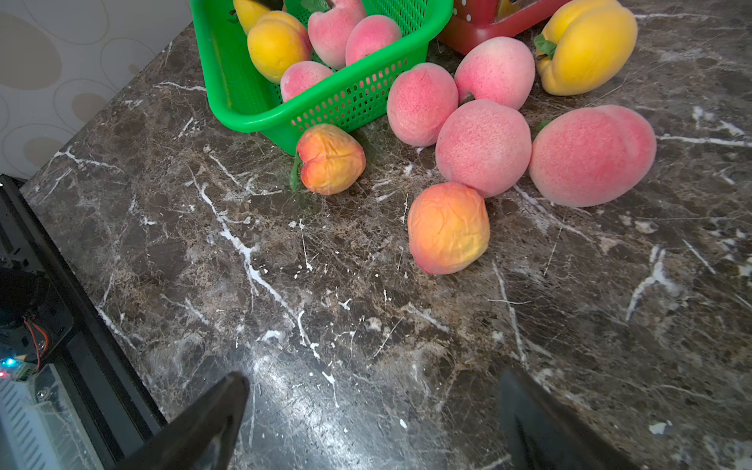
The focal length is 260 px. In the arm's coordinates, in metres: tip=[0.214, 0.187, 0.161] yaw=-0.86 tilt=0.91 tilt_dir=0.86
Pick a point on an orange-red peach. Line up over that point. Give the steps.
Orange-red peach: at (593, 150)
Spot straight below the gripper: (409, 371)
Error right in the image ~ 0.148 m
Error up in the image ~ 0.140 m
Image right, in the arm's axes = (cos(yaw), sin(yaw)) = (cos(-0.86), sin(-0.86)) = (0.652, -0.758)
Image up, in the arm's axes = (-sin(yaw), cos(yaw)) = (0.758, 0.652)
Move = error right * image right + error up * image up = 0.148 * (0.652, -0.758) + 0.140 * (0.758, 0.652) = (0.203, -0.021) m
Target = tip + move = (0.214, 0.187) + (0.203, -0.021) = (0.417, 0.166) m
Distance to move = sqrt(0.203**2 + (-0.021)**2) = 0.204 m
Lined up already (within 0.02 m)? 0.204 >= 0.02, so no
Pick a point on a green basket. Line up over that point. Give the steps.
Green basket: at (346, 102)
Spot straight below the gripper: (409, 371)
Error right in the image ~ -0.052 m
Error up in the image ~ 0.244 m
Image right, in the arm's axes = (cos(yaw), sin(yaw)) = (cos(-0.86), sin(-0.86)) = (0.652, -0.758)
Image up, in the arm's axes = (-sin(yaw), cos(yaw)) = (0.758, 0.652)
Move = error right * image right + error up * image up = -0.052 * (0.652, -0.758) + 0.244 * (0.758, 0.652) = (0.151, 0.199) m
Target = tip + move = (0.214, 0.187) + (0.151, 0.199) = (0.365, 0.386) m
Distance to move = sqrt(0.151**2 + 0.199**2) = 0.250 m
Lined up already (within 0.02 m)? 0.250 >= 0.02, so no
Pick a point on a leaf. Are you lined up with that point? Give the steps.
Leaf: at (544, 44)
Spot straight below the gripper: (409, 371)
Error right in the image ~ 0.155 m
Error up in the image ~ 0.282 m
Image right, in the arm's axes = (cos(yaw), sin(yaw)) = (cos(-0.86), sin(-0.86)) = (0.652, -0.758)
Image up, in the arm's axes = (-sin(yaw), cos(yaw)) = (0.758, 0.652)
Move = error right * image right + error up * image up = 0.155 * (0.652, -0.758) + 0.282 * (0.758, 0.652) = (0.315, 0.066) m
Target = tip + move = (0.214, 0.187) + (0.315, 0.066) = (0.529, 0.253) m
Distance to move = sqrt(0.315**2 + 0.066**2) = 0.322 m
Lined up (within 0.02 m)? 0.322 >= 0.02, so no
